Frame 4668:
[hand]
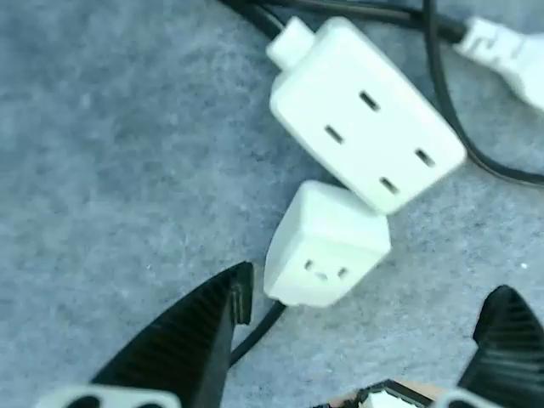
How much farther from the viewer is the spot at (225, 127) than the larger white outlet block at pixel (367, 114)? Approx. 0.8in
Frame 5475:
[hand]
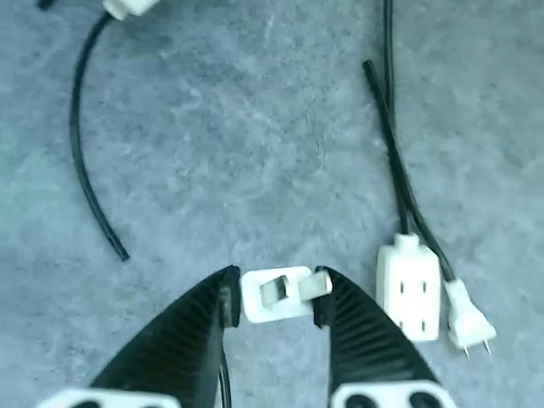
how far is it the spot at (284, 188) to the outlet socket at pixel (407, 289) Approx. 3.3in
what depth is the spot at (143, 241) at Approx. 8.1in
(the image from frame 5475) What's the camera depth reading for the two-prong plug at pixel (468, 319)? Approx. 8.5in
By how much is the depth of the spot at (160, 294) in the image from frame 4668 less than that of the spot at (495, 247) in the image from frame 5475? 1.7in
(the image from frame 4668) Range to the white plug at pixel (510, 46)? Approx. 4.5in
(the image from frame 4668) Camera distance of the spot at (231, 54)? Approx. 4.6in
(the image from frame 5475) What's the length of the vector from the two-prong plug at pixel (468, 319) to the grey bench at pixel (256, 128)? Approx. 6.2in
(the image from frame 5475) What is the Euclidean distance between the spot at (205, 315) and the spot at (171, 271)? Approx. 4.6in
